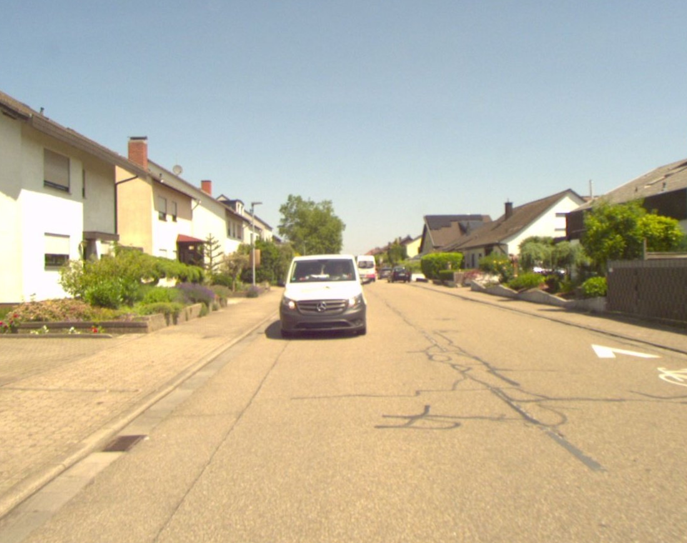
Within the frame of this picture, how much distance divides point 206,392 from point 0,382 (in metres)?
3.17

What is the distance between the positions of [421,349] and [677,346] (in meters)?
4.45

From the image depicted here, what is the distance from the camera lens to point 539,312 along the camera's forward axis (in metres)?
17.3

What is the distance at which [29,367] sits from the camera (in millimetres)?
9433

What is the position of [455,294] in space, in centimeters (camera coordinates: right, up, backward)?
(525, -112, -2740)

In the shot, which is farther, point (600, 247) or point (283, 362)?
point (600, 247)

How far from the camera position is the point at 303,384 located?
8131 mm

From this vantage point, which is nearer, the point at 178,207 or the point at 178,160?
the point at 178,207

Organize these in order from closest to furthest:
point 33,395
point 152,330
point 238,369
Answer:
1. point 33,395
2. point 238,369
3. point 152,330

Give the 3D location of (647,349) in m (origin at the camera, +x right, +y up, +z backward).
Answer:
(5.25, -1.35, -10.10)

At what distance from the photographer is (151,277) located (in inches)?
772

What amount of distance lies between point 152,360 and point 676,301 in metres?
11.5

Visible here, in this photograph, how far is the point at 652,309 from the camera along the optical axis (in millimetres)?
13985

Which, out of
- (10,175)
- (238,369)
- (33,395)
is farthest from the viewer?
(10,175)

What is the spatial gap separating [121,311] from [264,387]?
9.17 metres

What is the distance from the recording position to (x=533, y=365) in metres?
8.74

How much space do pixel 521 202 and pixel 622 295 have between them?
1563 inches

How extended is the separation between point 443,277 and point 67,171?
95.2ft

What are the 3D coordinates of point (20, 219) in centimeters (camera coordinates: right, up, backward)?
(-970, 154, -1661)

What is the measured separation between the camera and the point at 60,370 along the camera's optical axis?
30.1 ft

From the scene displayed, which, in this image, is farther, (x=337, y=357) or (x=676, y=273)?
(x=676, y=273)

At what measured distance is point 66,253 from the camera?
19416mm

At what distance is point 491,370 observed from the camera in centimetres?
825
